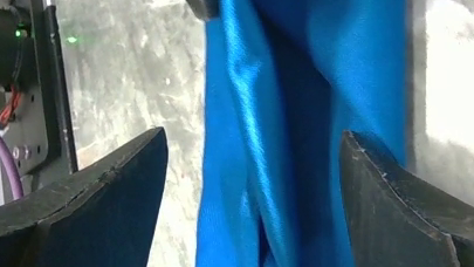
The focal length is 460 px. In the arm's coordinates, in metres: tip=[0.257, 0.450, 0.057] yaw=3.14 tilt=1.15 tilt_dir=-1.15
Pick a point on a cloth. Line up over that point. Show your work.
Cloth: at (306, 54)
Going straight down, the gripper lands at: (301, 140)
Error right in the image ~ 0.006 m
Error up in the image ~ 0.030 m
Image right, in the arm's axes = (cos(yaw), sin(yaw)) = (cos(3.14), sin(3.14)) = (-1.000, 0.002)
Image up, in the arm's axes = (-sin(yaw), cos(yaw)) = (-0.002, -1.000)
Move = error right * image right + error up * image up = 0.006 * (-1.000, 0.002) + 0.030 * (-0.002, -1.000) = (-0.006, -0.030) m
Goal = tip + move = (0.257, 0.450) + (-0.006, -0.030) = (0.251, 0.420) m
Length of the move = sqrt((-0.006)**2 + (-0.030)**2) = 0.031 m
Lined up before moving (within 0.02 m)? 0.031 >= 0.02, so no
